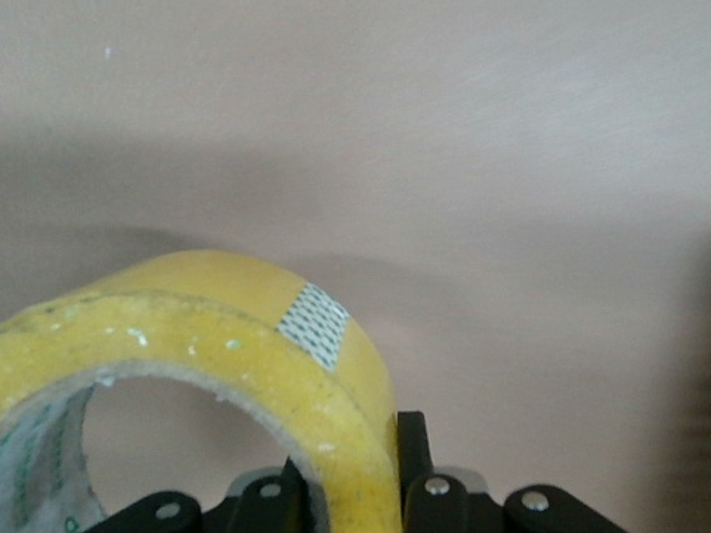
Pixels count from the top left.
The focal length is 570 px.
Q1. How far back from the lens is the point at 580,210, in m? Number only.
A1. 0.226

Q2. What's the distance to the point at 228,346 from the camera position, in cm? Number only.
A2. 11.2

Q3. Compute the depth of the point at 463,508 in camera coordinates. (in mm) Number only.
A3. 112

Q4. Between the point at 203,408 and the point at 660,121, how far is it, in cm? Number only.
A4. 21.6

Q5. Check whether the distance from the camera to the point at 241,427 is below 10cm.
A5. No

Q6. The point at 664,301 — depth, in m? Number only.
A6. 0.234

